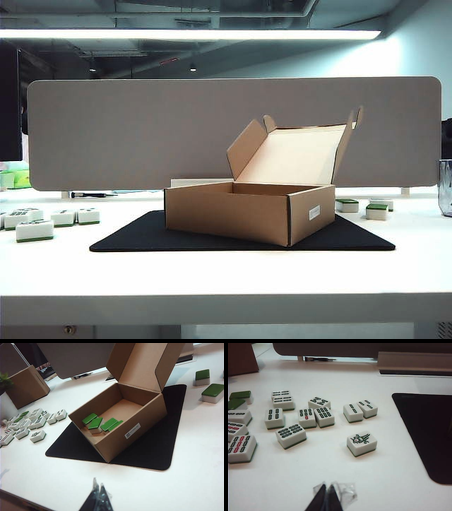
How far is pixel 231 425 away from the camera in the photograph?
0.29 meters

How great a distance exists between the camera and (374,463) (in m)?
0.26

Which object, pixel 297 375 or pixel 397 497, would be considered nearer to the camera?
pixel 397 497

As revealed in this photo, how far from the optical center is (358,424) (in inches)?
13.29

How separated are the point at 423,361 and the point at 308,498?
0.66 m

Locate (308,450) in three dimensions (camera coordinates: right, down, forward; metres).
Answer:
(-0.060, 0.040, 0.276)

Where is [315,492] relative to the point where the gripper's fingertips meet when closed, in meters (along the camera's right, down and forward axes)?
(-0.029, 0.051, 0.121)

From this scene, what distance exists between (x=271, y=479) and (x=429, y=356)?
687 mm

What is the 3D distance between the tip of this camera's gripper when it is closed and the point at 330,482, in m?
0.14

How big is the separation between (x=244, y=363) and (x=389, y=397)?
48.4 centimetres

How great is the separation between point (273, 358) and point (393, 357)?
505 mm

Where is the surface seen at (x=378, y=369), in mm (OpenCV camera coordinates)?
(139, -228, 623)

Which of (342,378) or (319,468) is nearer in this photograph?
(319,468)

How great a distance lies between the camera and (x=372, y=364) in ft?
2.18

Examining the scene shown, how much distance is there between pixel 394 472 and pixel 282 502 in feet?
0.54

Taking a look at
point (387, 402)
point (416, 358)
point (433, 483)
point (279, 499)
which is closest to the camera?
point (279, 499)

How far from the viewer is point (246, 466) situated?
246mm

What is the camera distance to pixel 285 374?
21.84 inches

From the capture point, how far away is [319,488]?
221 mm

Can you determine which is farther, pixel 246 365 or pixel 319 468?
pixel 246 365

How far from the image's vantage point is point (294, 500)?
208mm

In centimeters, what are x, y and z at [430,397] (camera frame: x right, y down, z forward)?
(24.1, -8.3, 43.9)

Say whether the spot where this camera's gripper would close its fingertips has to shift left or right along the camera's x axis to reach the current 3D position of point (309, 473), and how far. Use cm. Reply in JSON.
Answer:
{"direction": "left", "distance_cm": 4.2}

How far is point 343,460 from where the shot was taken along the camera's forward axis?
26.0cm

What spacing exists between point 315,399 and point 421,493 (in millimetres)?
279

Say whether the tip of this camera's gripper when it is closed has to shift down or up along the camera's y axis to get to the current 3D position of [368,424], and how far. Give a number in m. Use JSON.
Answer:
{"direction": "up", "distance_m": 0.045}

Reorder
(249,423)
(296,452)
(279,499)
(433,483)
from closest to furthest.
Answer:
(279,499) < (433,483) < (296,452) < (249,423)
